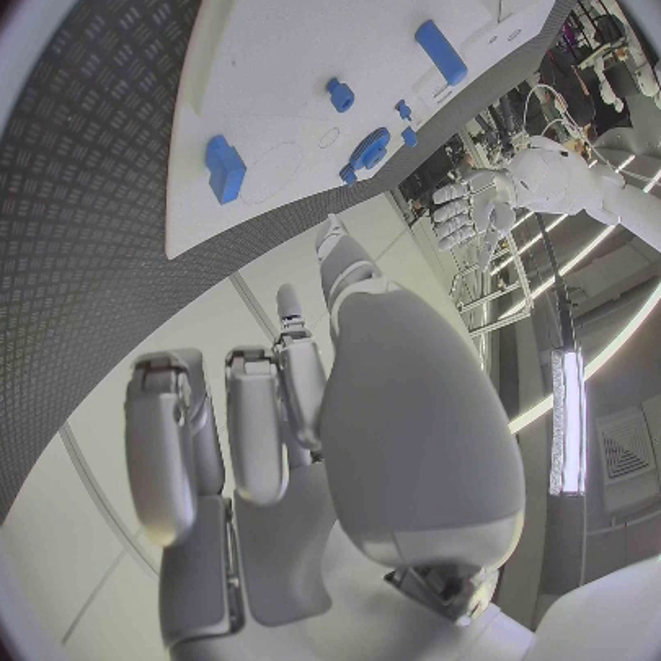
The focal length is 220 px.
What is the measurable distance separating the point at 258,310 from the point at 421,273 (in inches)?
39.35

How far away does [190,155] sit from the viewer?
0.09m

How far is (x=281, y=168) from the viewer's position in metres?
0.17

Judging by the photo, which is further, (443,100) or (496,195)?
(496,195)

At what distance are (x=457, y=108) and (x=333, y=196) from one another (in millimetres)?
311

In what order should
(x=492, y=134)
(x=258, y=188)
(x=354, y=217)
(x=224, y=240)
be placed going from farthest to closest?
(x=354, y=217)
(x=492, y=134)
(x=224, y=240)
(x=258, y=188)

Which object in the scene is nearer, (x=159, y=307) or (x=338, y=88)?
(x=338, y=88)

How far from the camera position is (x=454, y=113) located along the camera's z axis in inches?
13.27

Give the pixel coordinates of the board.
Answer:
(322, 22)

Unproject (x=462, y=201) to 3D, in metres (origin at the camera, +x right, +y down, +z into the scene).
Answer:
(0.210, -0.167, 0.291)

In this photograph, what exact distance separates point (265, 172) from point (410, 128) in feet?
0.84

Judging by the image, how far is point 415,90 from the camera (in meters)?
0.17

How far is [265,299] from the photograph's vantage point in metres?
1.04

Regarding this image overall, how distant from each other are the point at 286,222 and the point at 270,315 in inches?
30.84

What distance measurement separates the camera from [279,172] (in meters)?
0.18

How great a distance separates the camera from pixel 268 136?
0.12 meters

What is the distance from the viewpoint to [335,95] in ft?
0.33

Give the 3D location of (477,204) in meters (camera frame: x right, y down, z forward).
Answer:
(0.238, -0.166, 0.288)
